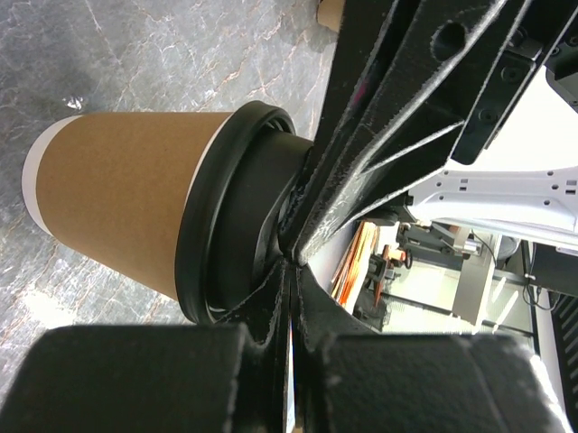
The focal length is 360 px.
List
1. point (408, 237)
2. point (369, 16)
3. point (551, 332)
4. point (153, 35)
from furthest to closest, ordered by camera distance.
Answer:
point (551, 332) → point (408, 237) → point (153, 35) → point (369, 16)

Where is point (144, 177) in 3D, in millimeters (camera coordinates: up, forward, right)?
(13, 113, -48)

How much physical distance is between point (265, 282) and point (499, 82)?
0.338 ft

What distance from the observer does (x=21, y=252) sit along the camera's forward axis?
148 millimetres

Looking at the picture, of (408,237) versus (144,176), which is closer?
(144,176)

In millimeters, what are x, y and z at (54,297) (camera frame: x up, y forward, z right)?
(-38, 167, -114)

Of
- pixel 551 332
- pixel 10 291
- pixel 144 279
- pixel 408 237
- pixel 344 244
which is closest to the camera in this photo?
pixel 144 279

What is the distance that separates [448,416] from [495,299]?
601.3 centimetres

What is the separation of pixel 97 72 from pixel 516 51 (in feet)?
0.56

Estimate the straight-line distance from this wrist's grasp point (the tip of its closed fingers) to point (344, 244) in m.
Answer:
0.74

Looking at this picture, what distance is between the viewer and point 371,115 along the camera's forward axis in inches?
4.12

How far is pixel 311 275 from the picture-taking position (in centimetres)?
11.7

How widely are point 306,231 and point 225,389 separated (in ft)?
0.29

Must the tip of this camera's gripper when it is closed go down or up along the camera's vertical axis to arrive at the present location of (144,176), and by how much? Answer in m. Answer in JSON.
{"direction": "up", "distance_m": 0.032}

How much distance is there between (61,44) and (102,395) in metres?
0.17

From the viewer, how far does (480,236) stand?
1084 mm

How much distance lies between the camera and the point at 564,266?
88.0 cm

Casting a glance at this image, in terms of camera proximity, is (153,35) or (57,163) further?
(153,35)

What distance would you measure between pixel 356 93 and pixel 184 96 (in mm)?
152

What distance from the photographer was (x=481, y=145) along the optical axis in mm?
138

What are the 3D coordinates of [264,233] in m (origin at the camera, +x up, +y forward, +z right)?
(-0.005, 0.107, -0.009)

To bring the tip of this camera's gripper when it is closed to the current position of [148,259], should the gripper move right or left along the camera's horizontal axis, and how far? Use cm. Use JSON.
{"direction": "left", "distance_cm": 4.5}

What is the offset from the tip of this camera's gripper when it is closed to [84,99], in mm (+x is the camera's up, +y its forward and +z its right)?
(73, 11, -94)

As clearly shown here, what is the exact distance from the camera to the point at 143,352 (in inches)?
1.28

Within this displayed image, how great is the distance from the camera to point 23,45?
0.13m

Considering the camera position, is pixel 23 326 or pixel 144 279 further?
pixel 23 326

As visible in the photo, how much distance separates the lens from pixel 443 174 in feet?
1.47
